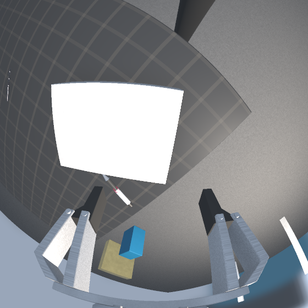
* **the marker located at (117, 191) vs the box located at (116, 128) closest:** the box
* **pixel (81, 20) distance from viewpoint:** 17.3 centimetres
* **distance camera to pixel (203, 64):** 21.0 centimetres
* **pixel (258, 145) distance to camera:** 97.9 centimetres
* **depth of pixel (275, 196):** 123.4 centimetres
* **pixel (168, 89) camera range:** 17.7 centimetres
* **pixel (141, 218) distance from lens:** 144.8 centimetres
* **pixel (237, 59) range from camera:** 71.4 centimetres
